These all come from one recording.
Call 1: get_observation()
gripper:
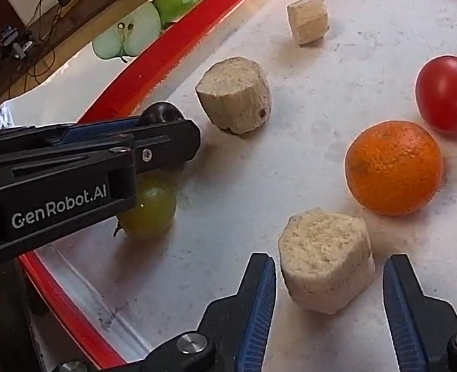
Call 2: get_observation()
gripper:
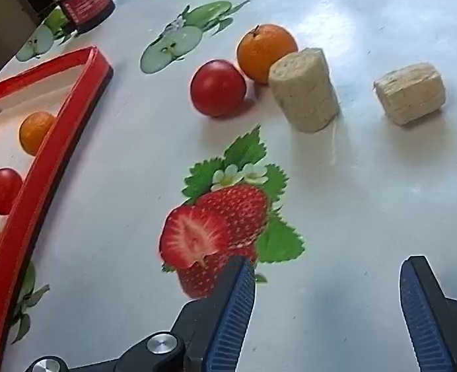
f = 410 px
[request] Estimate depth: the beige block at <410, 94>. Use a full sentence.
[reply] The camera sees the beige block at <410, 94> at a depth of 15.9 cm.
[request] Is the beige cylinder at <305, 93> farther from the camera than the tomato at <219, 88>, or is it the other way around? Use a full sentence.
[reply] Of the beige cylinder at <305, 93> and the tomato at <219, 88>, the more distant from the viewpoint is the tomato.
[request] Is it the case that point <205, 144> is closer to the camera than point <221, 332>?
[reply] No.
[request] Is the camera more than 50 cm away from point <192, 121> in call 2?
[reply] No.
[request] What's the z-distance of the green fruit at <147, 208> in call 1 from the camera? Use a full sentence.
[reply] The green fruit at <147, 208> in call 1 is at a depth of 16.9 cm.
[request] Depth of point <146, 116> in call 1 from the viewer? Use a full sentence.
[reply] Measured from the camera, point <146, 116> in call 1 is 19.5 cm away.
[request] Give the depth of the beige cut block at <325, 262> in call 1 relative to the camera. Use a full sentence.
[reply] The beige cut block at <325, 262> in call 1 sits 11.7 cm from the camera.
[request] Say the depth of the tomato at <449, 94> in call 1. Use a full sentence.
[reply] The estimated depth of the tomato at <449, 94> in call 1 from the camera is 14.1 cm.
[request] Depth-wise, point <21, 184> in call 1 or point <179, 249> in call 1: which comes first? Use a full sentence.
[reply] Between point <21, 184> in call 1 and point <179, 249> in call 1, the one closer to the camera is point <21, 184> in call 1.
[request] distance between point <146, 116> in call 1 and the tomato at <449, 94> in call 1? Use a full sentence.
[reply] The distance of point <146, 116> in call 1 from the tomato at <449, 94> in call 1 is about 13.9 cm.
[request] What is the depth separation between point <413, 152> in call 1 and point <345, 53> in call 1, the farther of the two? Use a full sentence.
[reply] Subtracting the depth of point <413, 152> in call 1 from that of point <345, 53> in call 1 gives 7.8 cm.
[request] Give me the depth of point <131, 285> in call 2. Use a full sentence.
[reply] From where the picture was taken, point <131, 285> in call 2 is about 19.5 cm away.
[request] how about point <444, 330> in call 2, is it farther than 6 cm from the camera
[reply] Yes.
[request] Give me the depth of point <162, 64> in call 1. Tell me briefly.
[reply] The depth of point <162, 64> in call 1 is 22.9 cm.
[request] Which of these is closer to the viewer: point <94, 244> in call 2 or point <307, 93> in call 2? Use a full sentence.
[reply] Of point <94, 244> in call 2 and point <307, 93> in call 2, the one in front from the camera's view is point <307, 93> in call 2.
